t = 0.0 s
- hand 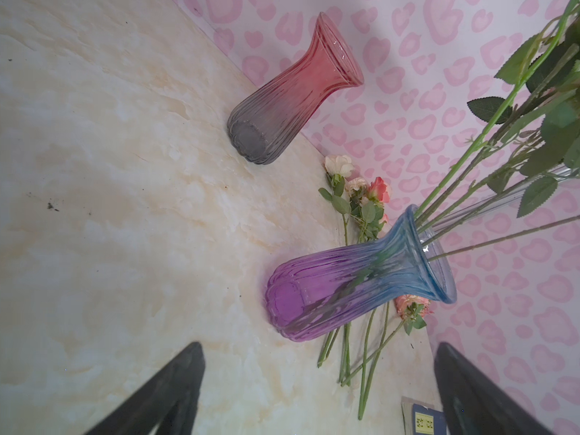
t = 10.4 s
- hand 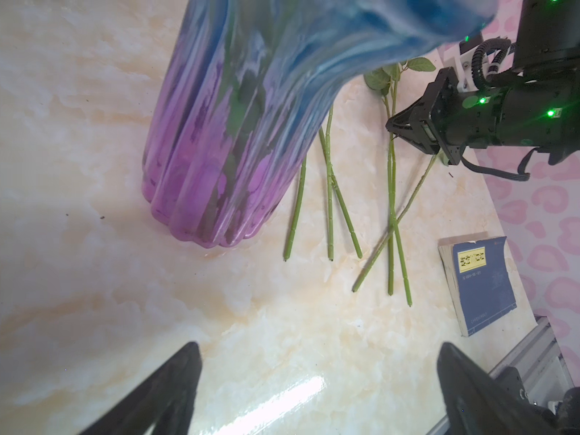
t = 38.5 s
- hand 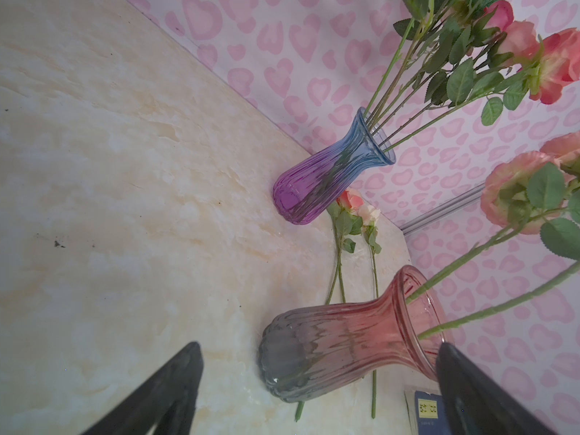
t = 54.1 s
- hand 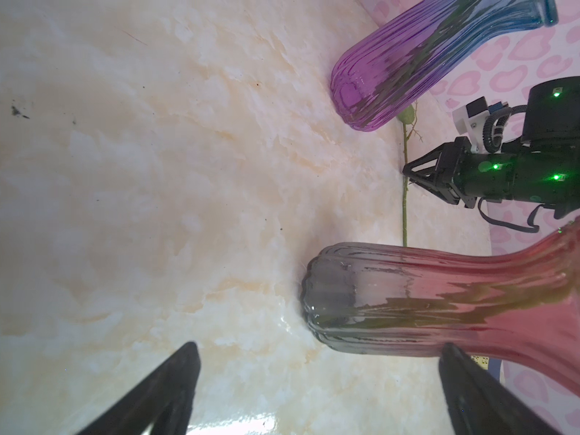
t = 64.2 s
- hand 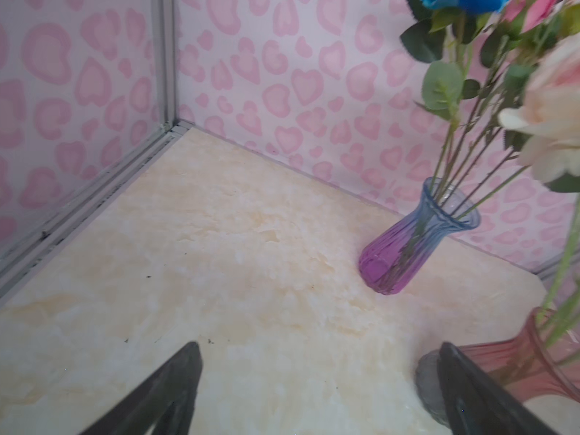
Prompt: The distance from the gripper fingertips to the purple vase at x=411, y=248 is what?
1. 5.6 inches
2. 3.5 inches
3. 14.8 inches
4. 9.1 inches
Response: 3

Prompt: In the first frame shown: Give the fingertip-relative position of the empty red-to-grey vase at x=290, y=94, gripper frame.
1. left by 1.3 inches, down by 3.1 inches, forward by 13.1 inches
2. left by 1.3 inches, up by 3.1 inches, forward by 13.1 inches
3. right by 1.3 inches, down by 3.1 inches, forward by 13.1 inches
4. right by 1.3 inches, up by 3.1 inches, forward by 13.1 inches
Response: 2

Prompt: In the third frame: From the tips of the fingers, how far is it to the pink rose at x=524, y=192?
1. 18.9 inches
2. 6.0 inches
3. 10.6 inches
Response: 3

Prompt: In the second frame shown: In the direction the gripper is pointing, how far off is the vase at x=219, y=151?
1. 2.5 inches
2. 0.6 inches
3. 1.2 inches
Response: 1

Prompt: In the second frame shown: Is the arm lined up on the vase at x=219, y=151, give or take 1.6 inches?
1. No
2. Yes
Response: 1

